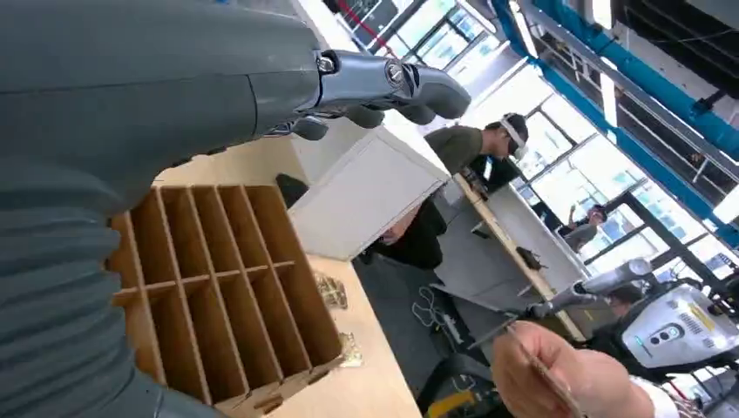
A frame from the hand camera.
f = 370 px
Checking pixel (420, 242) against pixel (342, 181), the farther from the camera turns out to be pixel (420, 242).
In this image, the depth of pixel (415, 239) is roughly 167.4 cm.
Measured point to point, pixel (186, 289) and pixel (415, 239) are 141.4 cm apart.
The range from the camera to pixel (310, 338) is 32.6 cm.
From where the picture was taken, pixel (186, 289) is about 29.9 cm away.
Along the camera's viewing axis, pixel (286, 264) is 34.3 cm out.
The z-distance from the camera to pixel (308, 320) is 33.1 cm.
